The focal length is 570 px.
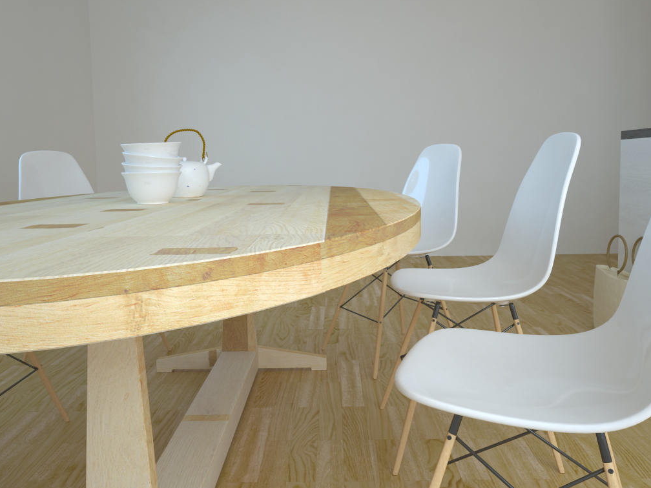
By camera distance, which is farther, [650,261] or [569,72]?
[569,72]

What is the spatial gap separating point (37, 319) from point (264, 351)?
182 cm

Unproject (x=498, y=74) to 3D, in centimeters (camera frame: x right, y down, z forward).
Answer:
(146, -143, 475)

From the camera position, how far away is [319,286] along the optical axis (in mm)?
728

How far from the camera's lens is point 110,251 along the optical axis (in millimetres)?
668

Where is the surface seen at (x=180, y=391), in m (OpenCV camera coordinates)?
(-0.53, 0.54, 2.13)

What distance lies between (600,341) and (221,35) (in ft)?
14.3

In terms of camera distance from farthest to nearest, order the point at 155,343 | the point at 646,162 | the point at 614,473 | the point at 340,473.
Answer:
the point at 155,343, the point at 646,162, the point at 340,473, the point at 614,473

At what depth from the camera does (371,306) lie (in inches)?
130

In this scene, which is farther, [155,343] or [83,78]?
[83,78]

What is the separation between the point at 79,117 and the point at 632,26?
464 cm

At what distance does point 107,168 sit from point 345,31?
235 centimetres

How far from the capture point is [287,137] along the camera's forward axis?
4852 mm

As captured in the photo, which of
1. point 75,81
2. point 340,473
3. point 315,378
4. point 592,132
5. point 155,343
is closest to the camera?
point 340,473

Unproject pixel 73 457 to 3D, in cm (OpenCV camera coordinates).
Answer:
(-72, 61, 167)

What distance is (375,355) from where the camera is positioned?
7.31ft

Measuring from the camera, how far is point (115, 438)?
1002 millimetres

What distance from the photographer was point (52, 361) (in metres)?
2.47

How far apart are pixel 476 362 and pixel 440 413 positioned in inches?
35.9

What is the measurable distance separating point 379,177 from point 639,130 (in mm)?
2586

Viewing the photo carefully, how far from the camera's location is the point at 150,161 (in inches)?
55.4

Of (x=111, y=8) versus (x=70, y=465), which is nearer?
(x=70, y=465)

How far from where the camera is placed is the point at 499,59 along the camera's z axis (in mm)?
4736
